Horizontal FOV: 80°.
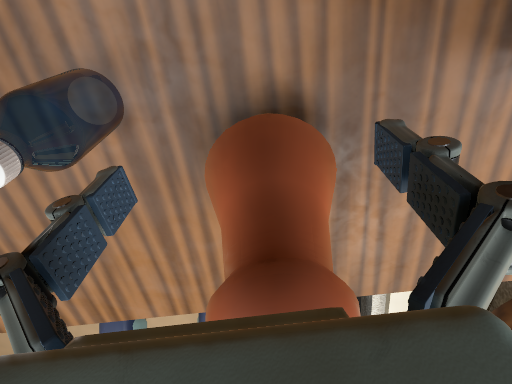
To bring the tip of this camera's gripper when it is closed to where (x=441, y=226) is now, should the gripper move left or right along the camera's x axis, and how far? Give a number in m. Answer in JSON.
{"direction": "right", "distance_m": 0.070}

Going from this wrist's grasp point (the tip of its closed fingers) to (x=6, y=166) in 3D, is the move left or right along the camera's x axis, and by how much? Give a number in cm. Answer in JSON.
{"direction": "left", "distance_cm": 15.7}

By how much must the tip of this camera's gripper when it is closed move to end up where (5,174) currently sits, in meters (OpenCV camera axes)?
(-0.157, 0.004, 0.026)

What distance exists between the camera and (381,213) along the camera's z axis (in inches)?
16.07

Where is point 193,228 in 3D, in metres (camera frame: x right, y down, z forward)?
(-0.087, 0.051, 0.422)

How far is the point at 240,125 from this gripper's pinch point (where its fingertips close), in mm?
125

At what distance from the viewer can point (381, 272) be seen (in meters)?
0.467

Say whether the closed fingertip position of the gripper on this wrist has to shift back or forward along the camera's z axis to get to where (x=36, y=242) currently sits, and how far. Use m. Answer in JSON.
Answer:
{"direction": "back", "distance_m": 0.053}

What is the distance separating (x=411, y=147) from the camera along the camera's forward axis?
5.03 inches

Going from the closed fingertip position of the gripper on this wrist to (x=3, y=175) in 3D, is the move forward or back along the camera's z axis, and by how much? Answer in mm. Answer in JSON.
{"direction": "forward", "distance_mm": 26}

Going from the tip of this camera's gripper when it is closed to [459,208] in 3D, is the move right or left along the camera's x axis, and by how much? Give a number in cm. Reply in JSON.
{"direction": "right", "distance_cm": 6.9}

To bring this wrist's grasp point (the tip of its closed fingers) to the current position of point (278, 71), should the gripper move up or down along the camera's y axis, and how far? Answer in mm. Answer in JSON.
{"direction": "up", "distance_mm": 109}

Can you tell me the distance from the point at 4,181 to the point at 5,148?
2.2 centimetres

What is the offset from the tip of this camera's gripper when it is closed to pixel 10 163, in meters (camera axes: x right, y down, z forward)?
(-0.157, -0.003, 0.030)

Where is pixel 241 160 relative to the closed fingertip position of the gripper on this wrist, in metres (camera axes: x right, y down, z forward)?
(-0.007, -0.011, 0.085)

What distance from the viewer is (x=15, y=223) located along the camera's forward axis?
0.417 meters

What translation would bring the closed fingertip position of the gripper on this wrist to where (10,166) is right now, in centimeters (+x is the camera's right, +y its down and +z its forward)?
(-15.7, -0.1, 3.0)

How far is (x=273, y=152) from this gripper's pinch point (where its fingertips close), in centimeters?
8.5
